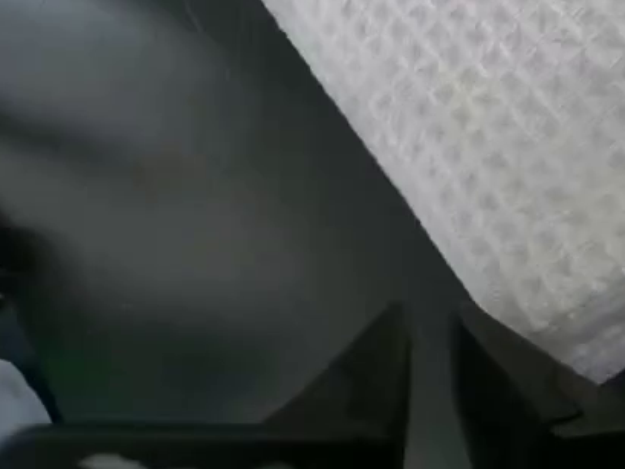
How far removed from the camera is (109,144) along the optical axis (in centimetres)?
24.1

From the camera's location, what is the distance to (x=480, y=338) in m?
0.08

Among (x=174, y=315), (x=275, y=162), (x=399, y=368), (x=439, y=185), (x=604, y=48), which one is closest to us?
(x=399, y=368)

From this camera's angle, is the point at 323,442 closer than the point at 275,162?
Yes

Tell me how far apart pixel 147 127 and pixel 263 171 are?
0.07 meters

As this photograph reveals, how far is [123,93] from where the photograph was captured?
0.23 meters

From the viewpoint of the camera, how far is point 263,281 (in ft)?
0.60

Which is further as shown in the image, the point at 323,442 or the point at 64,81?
the point at 64,81

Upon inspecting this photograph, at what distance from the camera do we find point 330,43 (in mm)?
141

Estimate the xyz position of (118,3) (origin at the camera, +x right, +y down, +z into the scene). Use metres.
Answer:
(-0.081, -0.098, 0.223)

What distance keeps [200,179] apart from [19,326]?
0.21 metres

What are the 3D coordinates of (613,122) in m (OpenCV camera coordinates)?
(0.064, -0.024, 0.097)

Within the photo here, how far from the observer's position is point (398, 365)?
0.07 metres

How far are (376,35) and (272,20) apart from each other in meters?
0.05

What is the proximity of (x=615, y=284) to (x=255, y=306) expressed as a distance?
0.408ft

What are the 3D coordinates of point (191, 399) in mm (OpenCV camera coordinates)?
(-51, 71, 222)

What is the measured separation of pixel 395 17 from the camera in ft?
0.42

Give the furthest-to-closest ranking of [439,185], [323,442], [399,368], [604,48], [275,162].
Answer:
[275,162]
[439,185]
[604,48]
[399,368]
[323,442]

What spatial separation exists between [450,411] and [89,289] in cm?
20.4

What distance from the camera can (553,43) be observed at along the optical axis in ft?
0.34

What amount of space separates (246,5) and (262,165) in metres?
0.05

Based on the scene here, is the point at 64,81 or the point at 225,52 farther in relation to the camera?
the point at 64,81

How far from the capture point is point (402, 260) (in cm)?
14.3
